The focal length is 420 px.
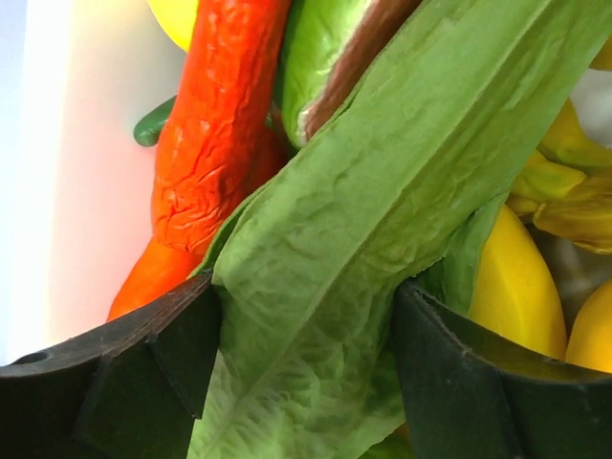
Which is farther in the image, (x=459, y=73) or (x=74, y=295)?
(x=74, y=295)

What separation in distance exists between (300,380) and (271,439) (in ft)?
0.080

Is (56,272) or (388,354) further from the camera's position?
(56,272)

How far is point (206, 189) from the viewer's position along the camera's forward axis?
0.434 feet

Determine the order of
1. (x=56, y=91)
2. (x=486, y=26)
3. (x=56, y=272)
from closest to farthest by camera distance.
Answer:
(x=486, y=26) → (x=56, y=91) → (x=56, y=272)

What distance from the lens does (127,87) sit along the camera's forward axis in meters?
0.158

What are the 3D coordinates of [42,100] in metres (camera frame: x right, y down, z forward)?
(-0.091, -0.044, 0.145)

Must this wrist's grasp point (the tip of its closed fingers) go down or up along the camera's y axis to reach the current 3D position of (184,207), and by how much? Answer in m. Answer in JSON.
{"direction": "up", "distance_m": 0.026}

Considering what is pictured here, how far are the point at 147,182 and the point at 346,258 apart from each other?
0.109 meters

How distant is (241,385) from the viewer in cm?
12.7

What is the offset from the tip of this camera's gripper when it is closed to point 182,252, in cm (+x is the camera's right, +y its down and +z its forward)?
(-4.9, -0.9, 1.8)

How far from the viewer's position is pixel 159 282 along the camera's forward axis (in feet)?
0.553

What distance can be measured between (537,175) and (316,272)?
83mm

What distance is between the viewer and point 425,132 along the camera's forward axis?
3.94 inches

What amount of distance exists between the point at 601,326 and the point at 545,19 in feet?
0.243

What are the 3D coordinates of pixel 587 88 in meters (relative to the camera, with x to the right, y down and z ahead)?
(0.111, -0.056, 0.159)

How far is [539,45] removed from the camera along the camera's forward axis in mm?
91

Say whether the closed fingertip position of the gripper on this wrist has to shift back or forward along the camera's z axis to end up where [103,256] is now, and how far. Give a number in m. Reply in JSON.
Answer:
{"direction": "forward", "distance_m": 0.029}

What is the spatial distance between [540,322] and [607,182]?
46 mm

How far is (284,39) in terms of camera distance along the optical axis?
117 millimetres

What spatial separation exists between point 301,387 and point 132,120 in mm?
119

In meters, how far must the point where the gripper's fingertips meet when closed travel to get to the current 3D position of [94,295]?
0.097

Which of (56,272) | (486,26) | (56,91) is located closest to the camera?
(486,26)

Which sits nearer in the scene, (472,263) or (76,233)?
(472,263)

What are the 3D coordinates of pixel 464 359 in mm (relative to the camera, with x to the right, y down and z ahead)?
(28, 23, 73)

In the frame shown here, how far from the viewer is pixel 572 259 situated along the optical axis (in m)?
0.141

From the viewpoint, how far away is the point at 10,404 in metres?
0.048
